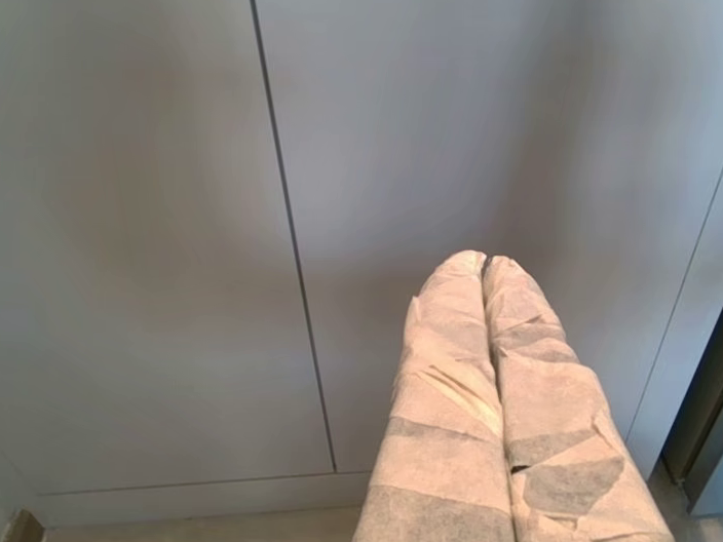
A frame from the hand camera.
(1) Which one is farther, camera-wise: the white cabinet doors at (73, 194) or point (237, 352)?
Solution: point (237, 352)
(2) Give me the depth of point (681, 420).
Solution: 103.0 cm
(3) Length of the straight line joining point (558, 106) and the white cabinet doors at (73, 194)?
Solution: 46.7 cm
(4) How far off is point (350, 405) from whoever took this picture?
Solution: 92.0 cm
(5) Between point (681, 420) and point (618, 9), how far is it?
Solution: 70.7 cm
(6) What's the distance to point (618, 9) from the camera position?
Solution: 57.8 cm
